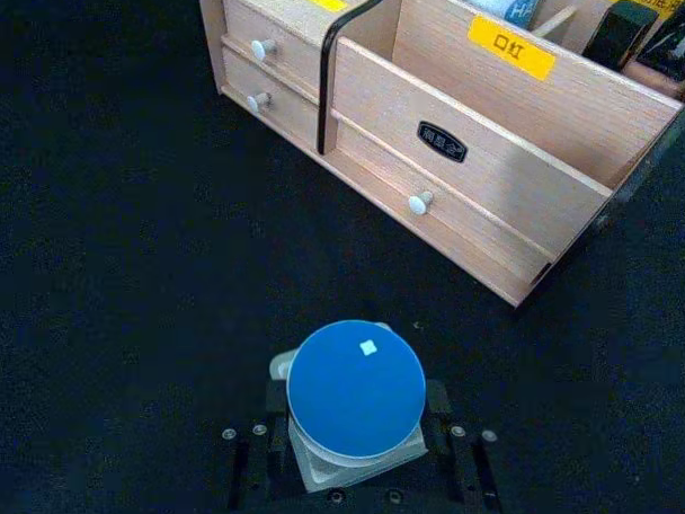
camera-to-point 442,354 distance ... 241 mm.
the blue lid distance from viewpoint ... 150 mm.
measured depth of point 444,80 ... 277 mm.
